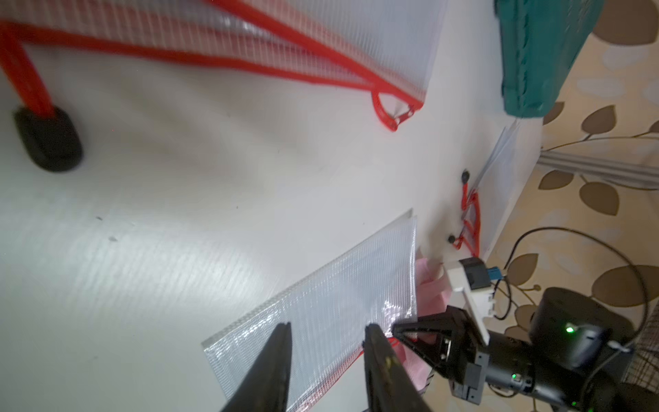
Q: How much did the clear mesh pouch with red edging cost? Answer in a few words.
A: Can't tell from the photo.
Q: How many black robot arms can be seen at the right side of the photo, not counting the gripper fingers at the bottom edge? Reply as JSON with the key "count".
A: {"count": 1}
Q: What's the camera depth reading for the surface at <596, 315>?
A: 23.2 centimetres
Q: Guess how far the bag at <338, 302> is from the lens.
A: 24.6 centimetres
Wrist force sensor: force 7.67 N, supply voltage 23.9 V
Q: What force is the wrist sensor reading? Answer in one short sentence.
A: The wrist sensor reads a force of 7.67 N.
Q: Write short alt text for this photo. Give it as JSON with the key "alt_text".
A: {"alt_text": "Clear mesh pouches with red trim on a white table, with a black robot arm at the right and gripper fingers at the bottom edge."}
